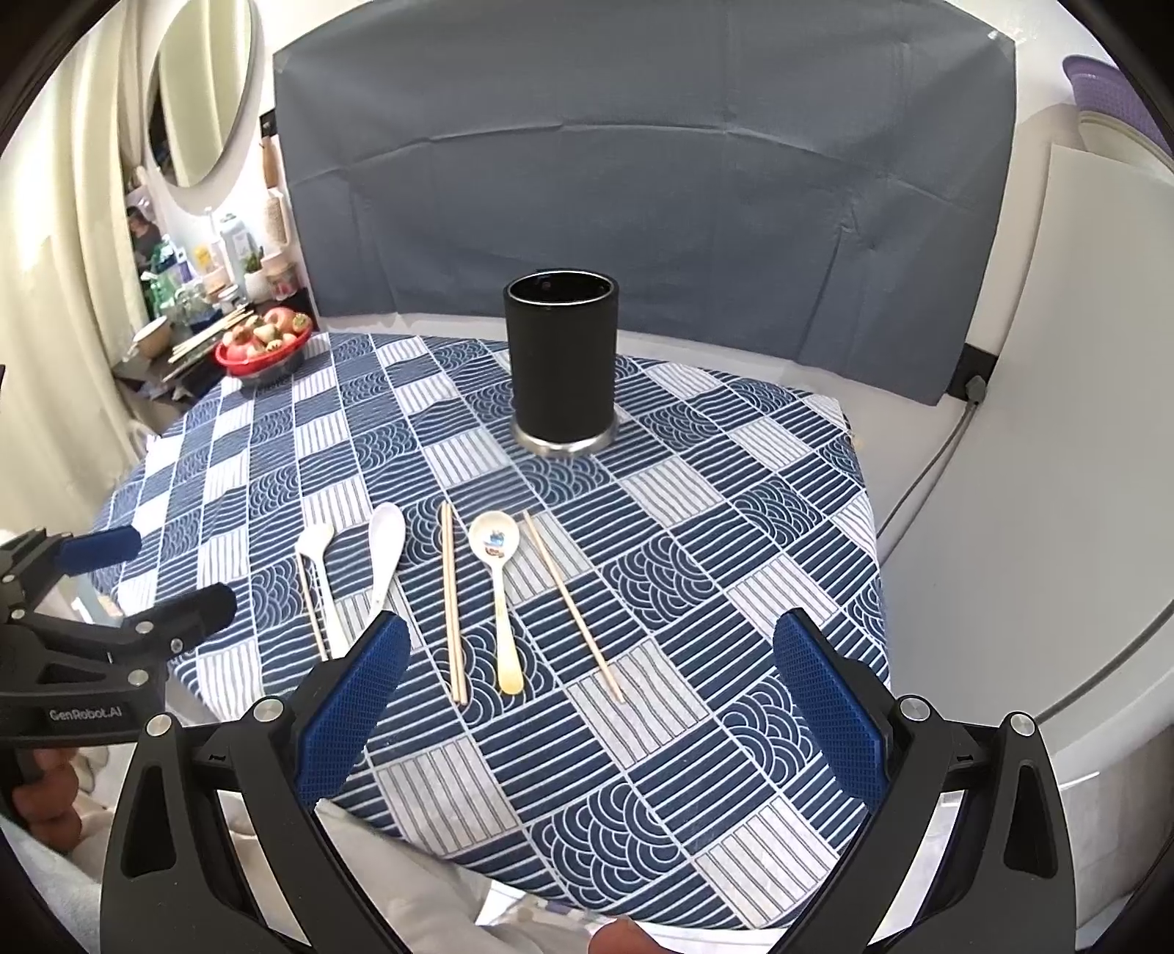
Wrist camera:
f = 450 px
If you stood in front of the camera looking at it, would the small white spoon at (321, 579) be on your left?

no

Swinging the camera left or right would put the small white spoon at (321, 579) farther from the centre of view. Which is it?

right

